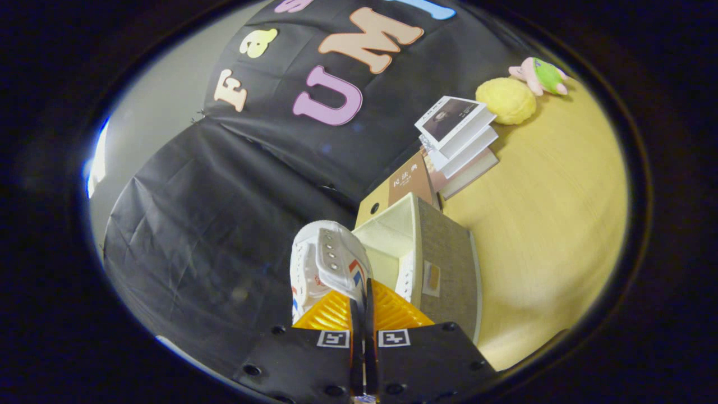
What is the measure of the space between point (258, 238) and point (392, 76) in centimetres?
106.6

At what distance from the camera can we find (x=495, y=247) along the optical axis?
0.25 metres

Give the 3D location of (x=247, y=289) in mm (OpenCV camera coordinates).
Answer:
(-514, 403, 614)

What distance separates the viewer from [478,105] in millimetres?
287

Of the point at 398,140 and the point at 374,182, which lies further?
the point at 374,182

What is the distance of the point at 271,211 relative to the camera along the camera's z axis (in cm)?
91.4

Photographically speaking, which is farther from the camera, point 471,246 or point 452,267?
point 471,246

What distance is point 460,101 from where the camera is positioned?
0.37 m

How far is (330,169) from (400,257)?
33.95 inches

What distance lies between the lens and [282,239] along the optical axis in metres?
0.87

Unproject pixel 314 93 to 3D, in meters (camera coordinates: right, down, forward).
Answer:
(-0.253, -0.673, 0.733)

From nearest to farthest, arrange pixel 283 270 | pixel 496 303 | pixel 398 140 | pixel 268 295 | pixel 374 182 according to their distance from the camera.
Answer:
pixel 496 303 < pixel 268 295 < pixel 283 270 < pixel 398 140 < pixel 374 182

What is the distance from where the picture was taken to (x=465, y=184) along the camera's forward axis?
391mm

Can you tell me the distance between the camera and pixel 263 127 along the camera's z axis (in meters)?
0.95

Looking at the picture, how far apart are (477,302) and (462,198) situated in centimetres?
26.6

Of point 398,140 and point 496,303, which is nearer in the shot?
point 496,303

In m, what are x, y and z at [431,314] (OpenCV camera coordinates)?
(0.067, 0.121, 0.146)

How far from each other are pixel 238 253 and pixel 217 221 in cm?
21.7

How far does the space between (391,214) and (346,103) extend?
0.77m

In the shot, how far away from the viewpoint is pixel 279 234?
873 mm

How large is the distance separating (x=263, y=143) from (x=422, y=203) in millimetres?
1198

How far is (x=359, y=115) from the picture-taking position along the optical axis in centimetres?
80.8

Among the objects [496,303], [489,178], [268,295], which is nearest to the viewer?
[496,303]
